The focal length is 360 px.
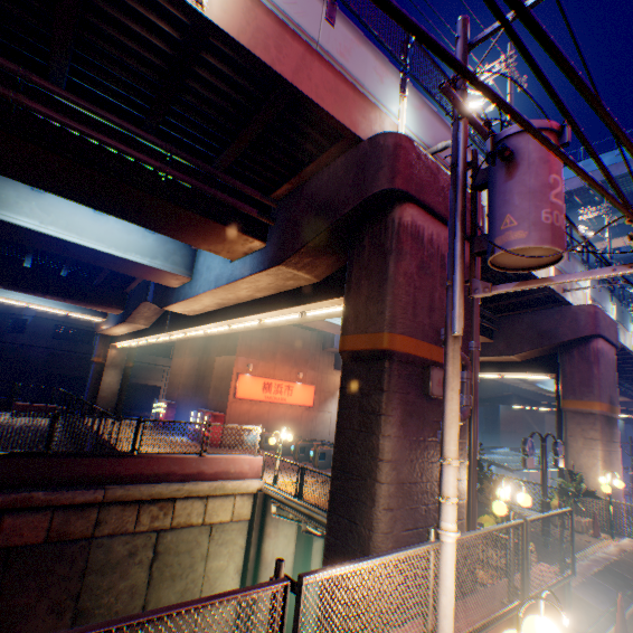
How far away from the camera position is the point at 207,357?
26915mm

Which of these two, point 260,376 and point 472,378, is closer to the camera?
point 472,378

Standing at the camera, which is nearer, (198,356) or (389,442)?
(389,442)

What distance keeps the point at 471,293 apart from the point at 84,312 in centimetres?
2829

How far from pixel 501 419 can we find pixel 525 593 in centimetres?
5910

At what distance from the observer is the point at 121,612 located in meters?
11.0

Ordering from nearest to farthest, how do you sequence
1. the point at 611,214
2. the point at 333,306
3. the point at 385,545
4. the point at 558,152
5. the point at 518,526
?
the point at 558,152, the point at 518,526, the point at 385,545, the point at 333,306, the point at 611,214

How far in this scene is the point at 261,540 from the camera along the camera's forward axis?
14.0 meters

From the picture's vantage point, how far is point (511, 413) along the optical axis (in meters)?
56.4

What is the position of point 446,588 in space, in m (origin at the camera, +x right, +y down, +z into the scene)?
(1.47, 3.07, 4.07)

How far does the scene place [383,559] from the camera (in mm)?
3583

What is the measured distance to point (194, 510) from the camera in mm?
12788

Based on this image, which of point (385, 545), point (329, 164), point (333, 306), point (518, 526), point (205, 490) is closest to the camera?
point (518, 526)

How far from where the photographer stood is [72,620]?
10.2 m

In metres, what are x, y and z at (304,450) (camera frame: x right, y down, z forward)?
(-0.71, 7.92, 21.08)

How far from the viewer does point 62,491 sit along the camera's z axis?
33.4 ft

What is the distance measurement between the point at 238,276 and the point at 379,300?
536cm

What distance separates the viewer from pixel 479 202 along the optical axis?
9.02 metres

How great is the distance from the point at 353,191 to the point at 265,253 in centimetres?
334

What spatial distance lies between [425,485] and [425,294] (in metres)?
3.77

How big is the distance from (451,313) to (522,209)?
1453 mm

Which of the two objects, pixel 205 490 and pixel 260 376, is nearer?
pixel 205 490

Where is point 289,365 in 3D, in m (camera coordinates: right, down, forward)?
(-2.04, 3.60, 26.33)
